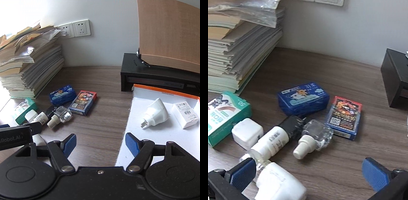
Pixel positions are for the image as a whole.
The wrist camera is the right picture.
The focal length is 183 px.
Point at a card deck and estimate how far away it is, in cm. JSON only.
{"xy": [344, 117], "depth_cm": 33.8}
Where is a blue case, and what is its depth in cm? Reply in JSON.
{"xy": [303, 98], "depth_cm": 34.4}
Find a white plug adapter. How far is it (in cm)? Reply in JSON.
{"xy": [279, 188], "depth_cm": 19.8}
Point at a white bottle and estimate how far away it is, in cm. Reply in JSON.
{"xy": [271, 141], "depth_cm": 26.6}
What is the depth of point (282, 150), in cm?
29.5
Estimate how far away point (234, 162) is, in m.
0.266
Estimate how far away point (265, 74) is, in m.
0.452
